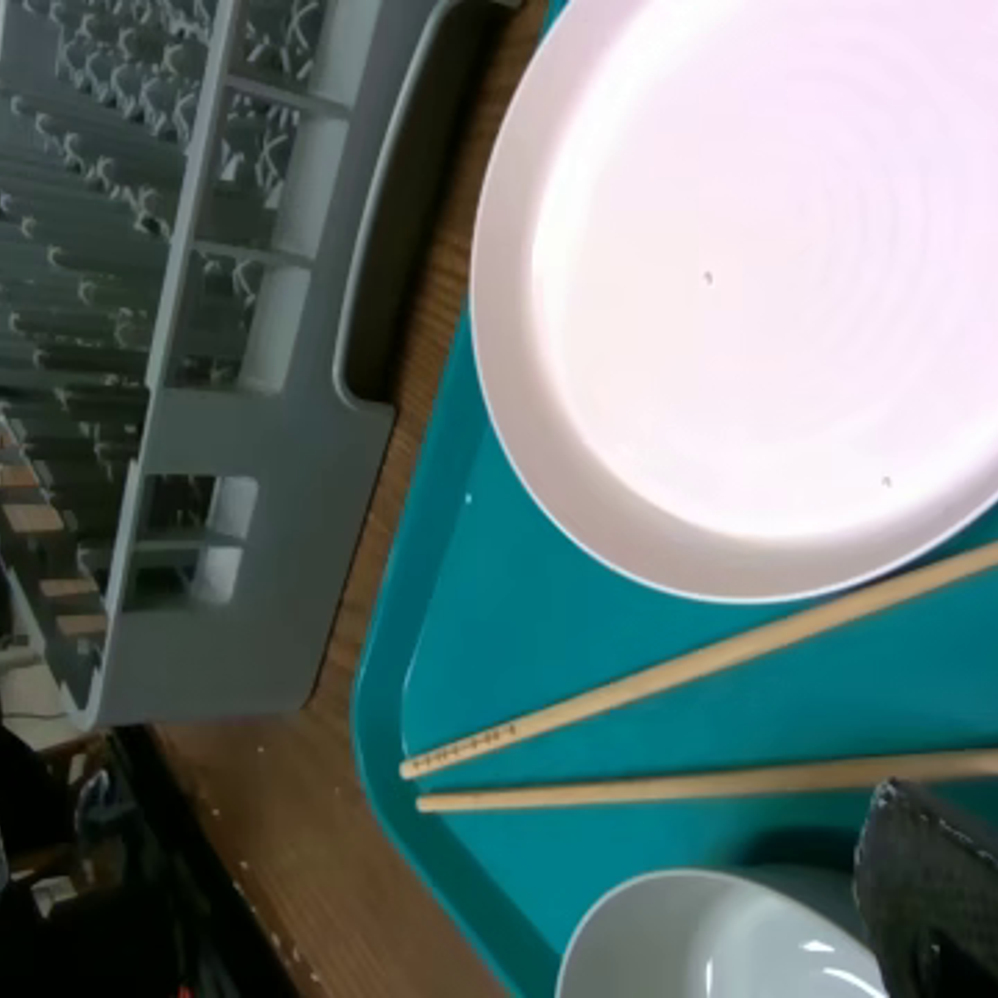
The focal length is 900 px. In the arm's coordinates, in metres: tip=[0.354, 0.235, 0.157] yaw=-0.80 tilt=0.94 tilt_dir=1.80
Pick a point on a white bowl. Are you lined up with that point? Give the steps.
White bowl: at (694, 932)
Where the gripper would land if lowered straight down: (976, 655)
Offset right in the image ≈ -0.059 m
Offset up in the image ≈ -0.078 m
Image right, in the arm's axes = (cos(yaw), sin(yaw)) = (cos(-0.80), sin(-0.80)) = (0.697, -0.717)
Image up, in the arm's axes = (-sin(yaw), cos(yaw)) = (0.717, 0.697)
Move = offset right × image right + offset up × image up = -0.059 × (0.697, -0.717) + (-0.078) × (0.717, 0.697) = (-0.097, -0.012) m
Target = tip + move = (0.354, 0.235) + (-0.097, -0.012) = (0.257, 0.223) m
Length of the move = √((-0.097)² + (-0.012)²) = 0.098 m
Lined up (within 0.02 m)? 0.098 ≥ 0.02, so no
